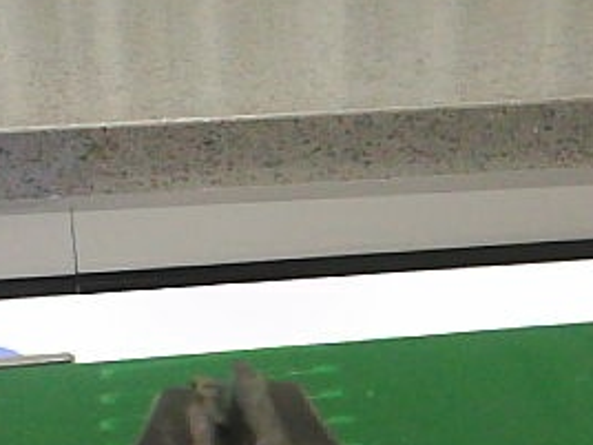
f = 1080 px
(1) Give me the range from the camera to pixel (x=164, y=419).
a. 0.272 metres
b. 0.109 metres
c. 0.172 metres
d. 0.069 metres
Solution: b
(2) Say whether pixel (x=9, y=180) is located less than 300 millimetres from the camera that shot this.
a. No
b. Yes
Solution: a
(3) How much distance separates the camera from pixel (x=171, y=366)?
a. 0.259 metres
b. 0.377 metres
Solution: b
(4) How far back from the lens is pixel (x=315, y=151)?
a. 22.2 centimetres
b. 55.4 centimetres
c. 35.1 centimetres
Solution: b
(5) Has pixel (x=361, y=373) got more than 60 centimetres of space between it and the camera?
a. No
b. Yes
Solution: a
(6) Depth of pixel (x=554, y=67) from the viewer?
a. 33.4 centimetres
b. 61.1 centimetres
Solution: b
